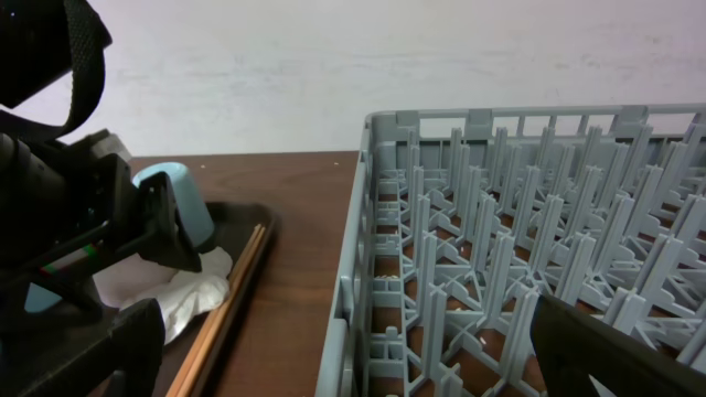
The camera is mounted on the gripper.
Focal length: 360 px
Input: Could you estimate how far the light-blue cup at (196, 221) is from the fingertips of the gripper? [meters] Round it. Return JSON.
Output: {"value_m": 0.35}
